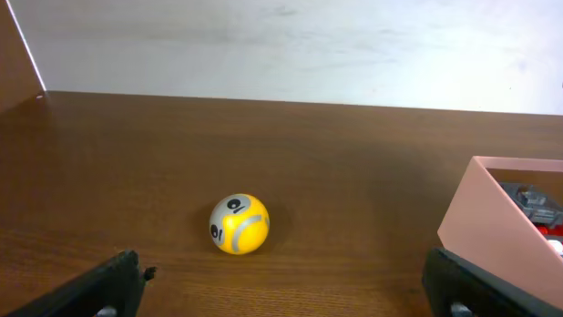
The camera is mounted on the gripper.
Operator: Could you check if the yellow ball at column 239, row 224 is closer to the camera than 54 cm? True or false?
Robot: True.
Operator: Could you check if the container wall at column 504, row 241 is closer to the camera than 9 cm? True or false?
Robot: False.
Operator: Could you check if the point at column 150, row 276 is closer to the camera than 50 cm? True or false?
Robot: True.
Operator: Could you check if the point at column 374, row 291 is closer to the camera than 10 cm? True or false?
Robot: False.
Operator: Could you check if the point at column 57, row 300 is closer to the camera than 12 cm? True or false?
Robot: True.
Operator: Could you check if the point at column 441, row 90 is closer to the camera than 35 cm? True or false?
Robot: False.
